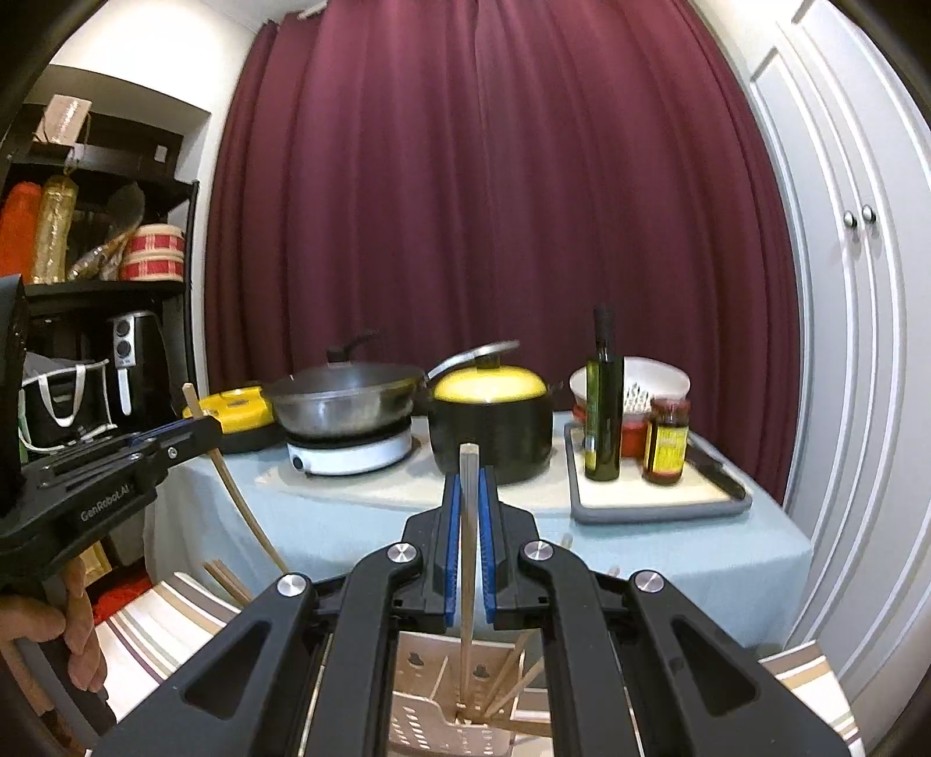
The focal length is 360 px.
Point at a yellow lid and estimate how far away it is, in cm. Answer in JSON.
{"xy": [509, 382], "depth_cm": 55.8}
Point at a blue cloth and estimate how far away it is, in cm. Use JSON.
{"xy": [742, 569], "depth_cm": 32.1}
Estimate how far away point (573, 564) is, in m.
0.074
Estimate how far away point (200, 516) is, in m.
0.546
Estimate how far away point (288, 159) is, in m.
0.906
